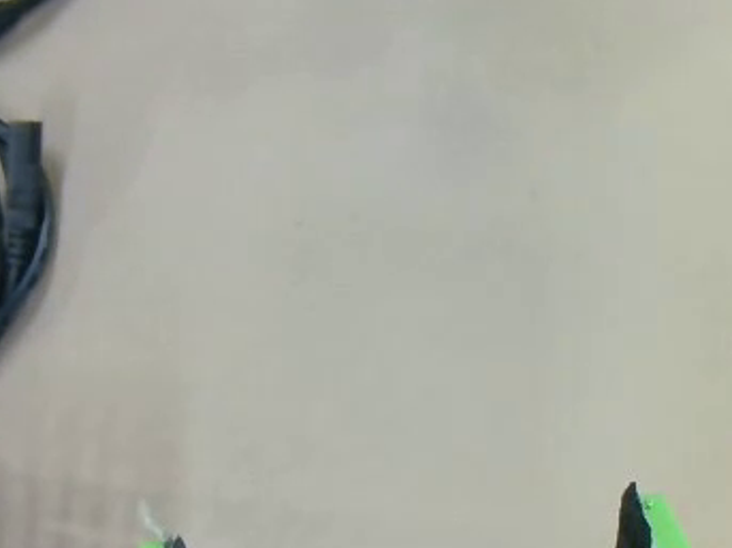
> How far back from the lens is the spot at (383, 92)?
Somewhere near 330 mm.
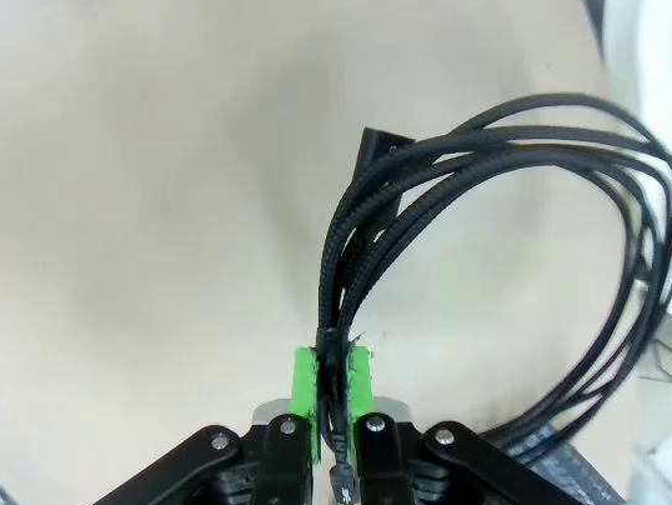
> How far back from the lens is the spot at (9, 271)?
Somewhere near 252 mm.
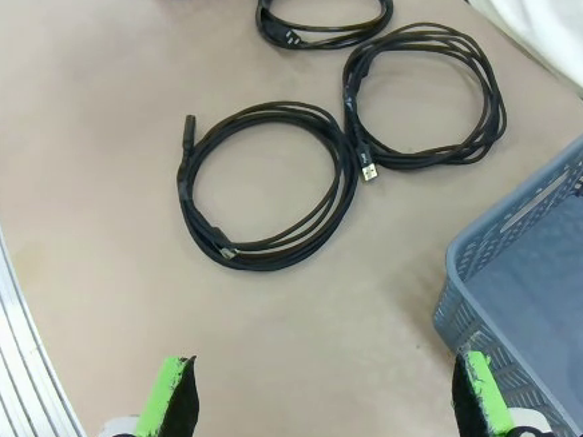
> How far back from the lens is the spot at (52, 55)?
Somewhere near 569 mm.
